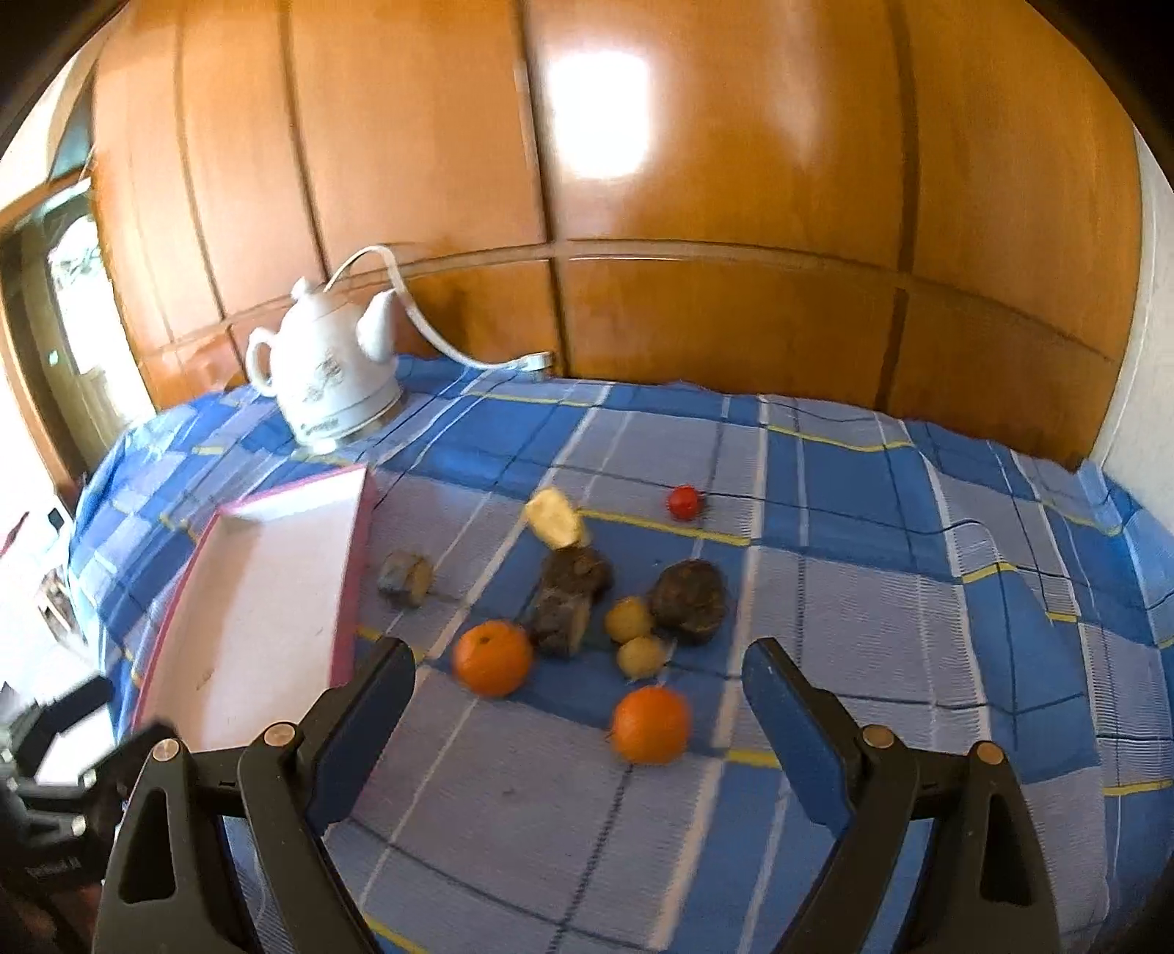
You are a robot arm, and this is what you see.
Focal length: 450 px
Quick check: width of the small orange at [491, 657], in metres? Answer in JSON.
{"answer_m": 0.041}

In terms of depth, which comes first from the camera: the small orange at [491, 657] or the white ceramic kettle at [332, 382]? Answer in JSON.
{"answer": "small orange"}

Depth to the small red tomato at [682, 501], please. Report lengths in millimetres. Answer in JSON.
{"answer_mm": 323}

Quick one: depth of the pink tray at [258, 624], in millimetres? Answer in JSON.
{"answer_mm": 276}

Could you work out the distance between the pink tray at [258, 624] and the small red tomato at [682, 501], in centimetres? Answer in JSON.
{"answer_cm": 33.8}

